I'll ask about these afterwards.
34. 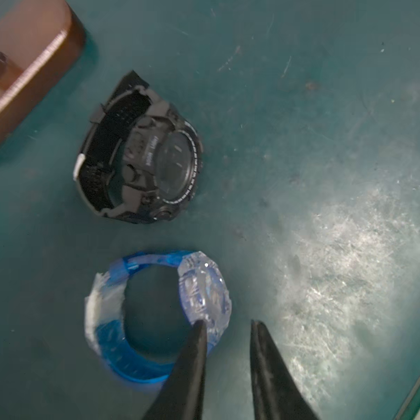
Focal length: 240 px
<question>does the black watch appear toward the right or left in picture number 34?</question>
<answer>left</answer>
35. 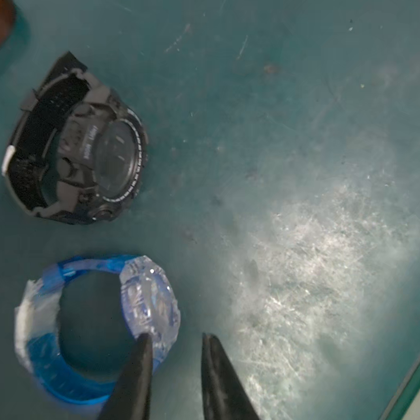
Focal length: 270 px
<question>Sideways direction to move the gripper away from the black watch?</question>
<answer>right</answer>
